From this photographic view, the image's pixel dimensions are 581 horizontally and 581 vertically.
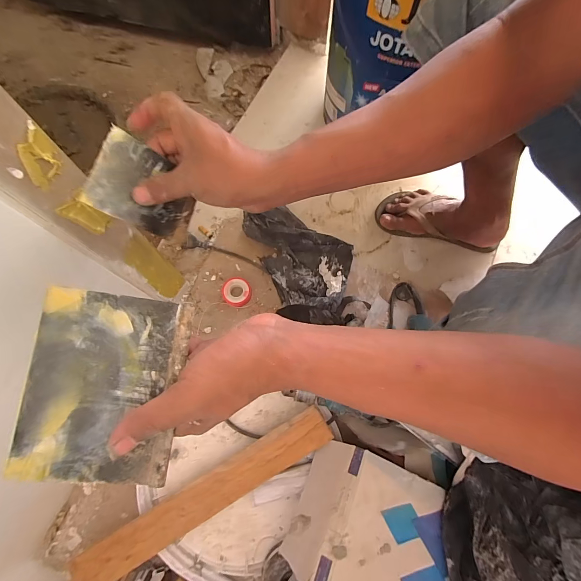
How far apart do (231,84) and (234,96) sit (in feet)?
0.127

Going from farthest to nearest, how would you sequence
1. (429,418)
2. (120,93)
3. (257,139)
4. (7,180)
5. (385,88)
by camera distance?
(120,93)
(257,139)
(385,88)
(7,180)
(429,418)

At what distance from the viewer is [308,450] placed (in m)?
0.468

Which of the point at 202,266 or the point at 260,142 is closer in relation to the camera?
the point at 202,266

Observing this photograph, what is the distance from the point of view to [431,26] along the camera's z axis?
0.335 meters

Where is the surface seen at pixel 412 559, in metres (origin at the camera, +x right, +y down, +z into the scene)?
(0.158, 0.346, 0.384)

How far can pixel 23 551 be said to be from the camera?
46.0 cm

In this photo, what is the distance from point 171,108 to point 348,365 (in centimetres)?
26.4

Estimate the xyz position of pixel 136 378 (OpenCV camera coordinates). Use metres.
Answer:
(-0.102, 0.059, 0.200)

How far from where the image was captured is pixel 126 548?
438mm

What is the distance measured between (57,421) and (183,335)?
90mm

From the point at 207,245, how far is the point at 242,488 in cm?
43.4

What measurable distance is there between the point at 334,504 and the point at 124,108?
3.186 feet

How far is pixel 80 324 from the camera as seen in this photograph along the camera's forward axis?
0.196 meters

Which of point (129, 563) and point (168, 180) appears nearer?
point (168, 180)

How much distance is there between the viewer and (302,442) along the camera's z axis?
1.547 ft

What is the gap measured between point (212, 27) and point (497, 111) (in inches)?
32.45

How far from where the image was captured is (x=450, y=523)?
0.391 m

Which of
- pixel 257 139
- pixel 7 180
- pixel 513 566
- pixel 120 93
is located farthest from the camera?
pixel 120 93

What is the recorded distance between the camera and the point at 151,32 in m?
0.832

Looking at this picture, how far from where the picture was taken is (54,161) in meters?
0.260

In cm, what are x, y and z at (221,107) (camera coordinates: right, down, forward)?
(-17.4, -46.2, 78.1)

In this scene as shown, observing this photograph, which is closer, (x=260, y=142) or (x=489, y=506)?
(x=489, y=506)
